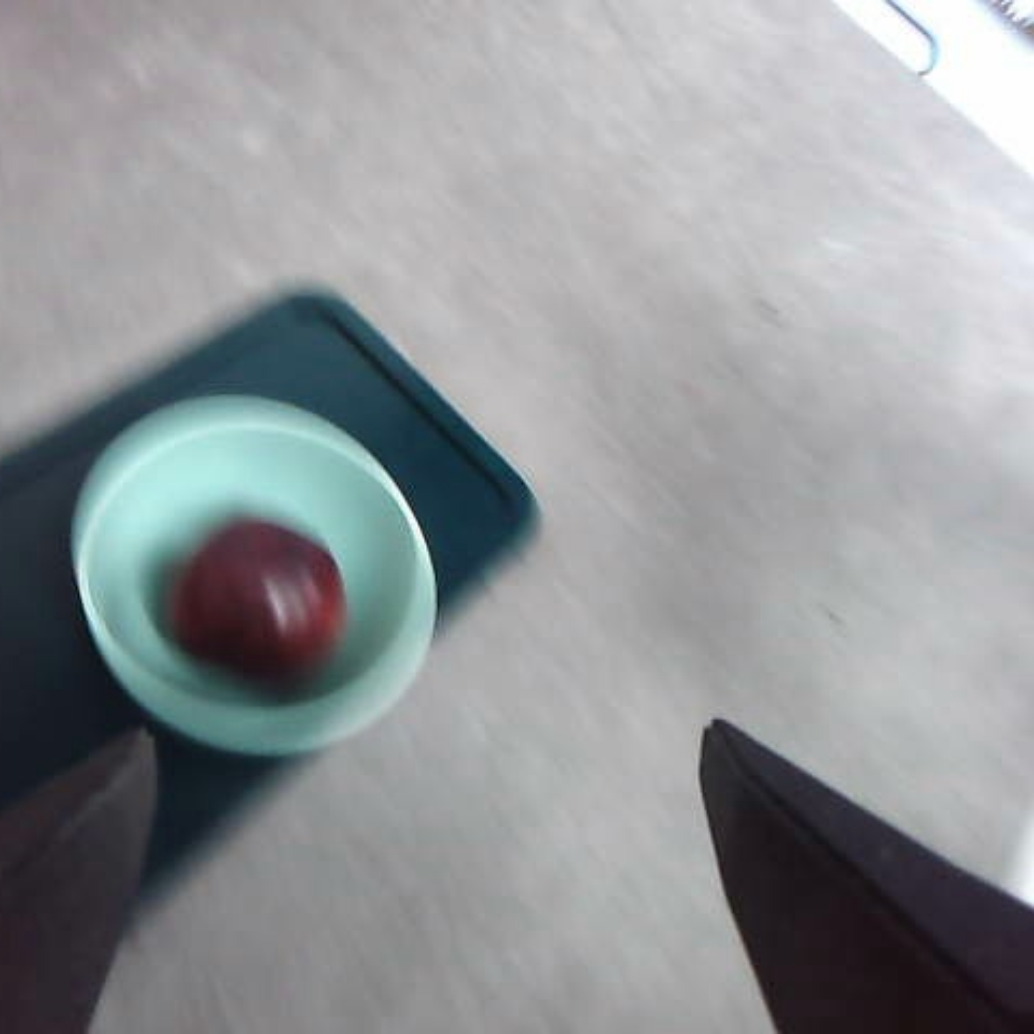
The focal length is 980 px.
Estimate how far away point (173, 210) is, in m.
0.470
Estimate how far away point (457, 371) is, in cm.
48.1
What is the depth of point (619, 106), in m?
0.627
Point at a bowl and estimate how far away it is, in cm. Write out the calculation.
Location: (171, 485)
Opposite edges: (99, 649), (403, 497)
Size in the image = sqrt((403 - 99)^2 + (649 - 497)^2) = 340 px
Actual size ≈ 12.1 cm
Depth = focal length * actual size / size in the image = 980 * 12.1 / 340 = 34.9 cm
